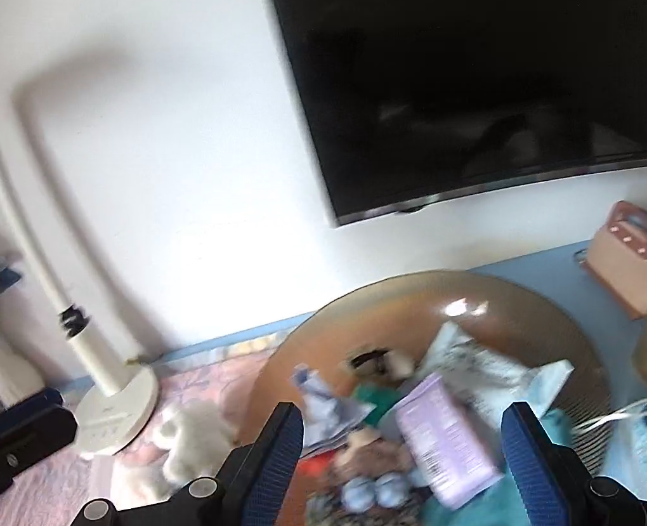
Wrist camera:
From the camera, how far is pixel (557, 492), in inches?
About 2.4 inches
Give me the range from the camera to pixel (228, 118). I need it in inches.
About 12.7 inches
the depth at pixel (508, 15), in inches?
About 8.4 inches
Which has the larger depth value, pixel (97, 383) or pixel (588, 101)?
Pixel (97, 383)
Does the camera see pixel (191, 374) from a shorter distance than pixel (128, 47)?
No
